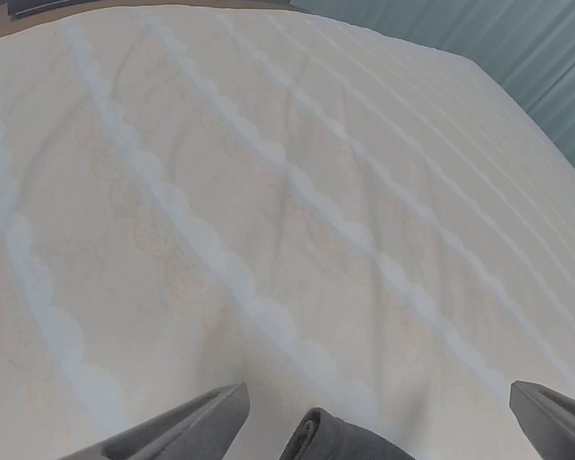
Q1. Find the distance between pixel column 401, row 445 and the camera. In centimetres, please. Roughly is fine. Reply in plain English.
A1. Roughly 11 cm from the viewpoint.

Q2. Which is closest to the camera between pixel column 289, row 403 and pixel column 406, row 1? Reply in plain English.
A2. Pixel column 289, row 403.

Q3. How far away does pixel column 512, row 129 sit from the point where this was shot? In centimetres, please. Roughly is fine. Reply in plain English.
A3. The camera is 52 cm from pixel column 512, row 129.

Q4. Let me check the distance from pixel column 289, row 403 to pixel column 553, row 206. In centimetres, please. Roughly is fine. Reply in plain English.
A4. Close to 53 cm.

